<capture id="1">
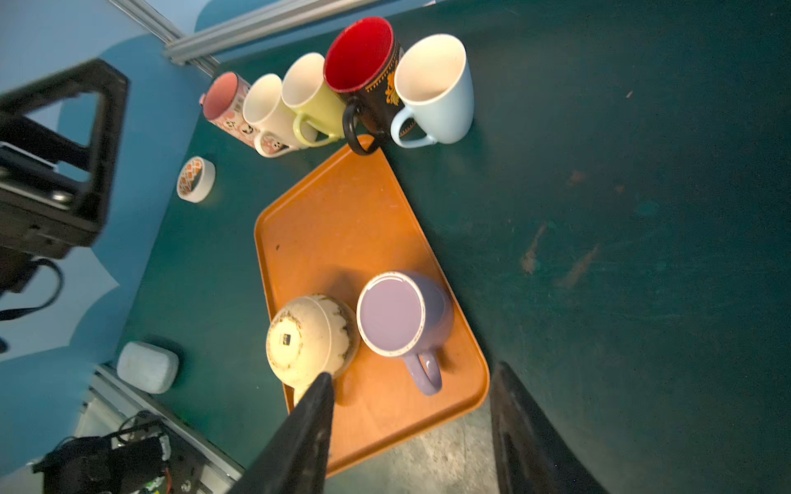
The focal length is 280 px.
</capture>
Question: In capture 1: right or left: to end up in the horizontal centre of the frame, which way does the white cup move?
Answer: right

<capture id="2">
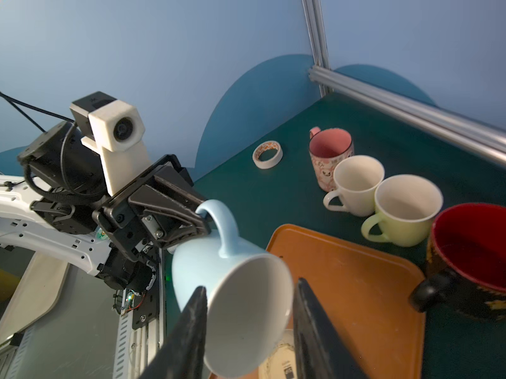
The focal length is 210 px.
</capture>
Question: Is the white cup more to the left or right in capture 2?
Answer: right

